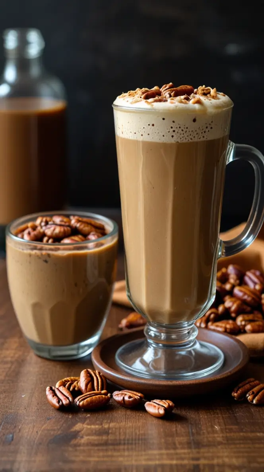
**Question:** What's your best estimate of how long the creamy coffee in short glass located at (63, 288) is?
**Answer:** close to 88 mm

**Question:** Among the glass mug foot located at (169, 354) and the pecan half located at (93, 400), which one is larger lengthwise?
**Answer:** The glass mug foot is physically larger.

**Question:** Which is of larger size, the pecan pile in short glass located at (61, 230) or the brown coffee drink located at (172, 197)?
**Answer:** The brown coffee drink comes out bigger.

**Question:** Ignore everything else; how wide is the creamy coffee in short glass located at (63, 288)?
**Answer:** Close to 62 mm.

